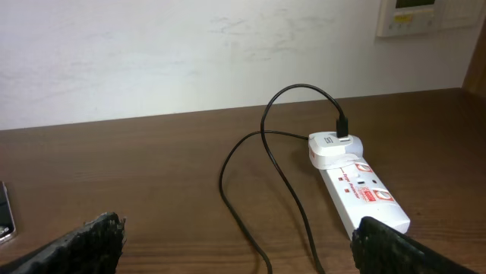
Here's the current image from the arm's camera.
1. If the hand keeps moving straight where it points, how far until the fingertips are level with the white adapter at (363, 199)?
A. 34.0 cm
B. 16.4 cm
B. 16.4 cm
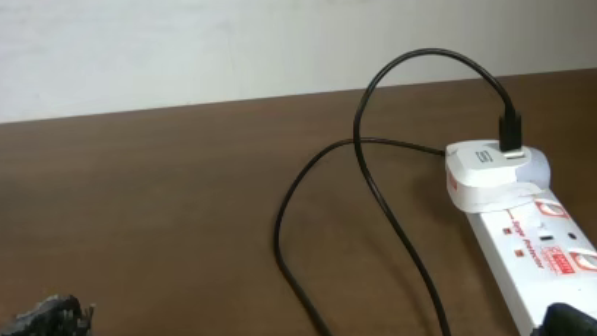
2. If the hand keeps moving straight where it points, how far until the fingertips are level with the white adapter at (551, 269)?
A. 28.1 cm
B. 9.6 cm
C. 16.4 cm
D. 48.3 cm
C. 16.4 cm
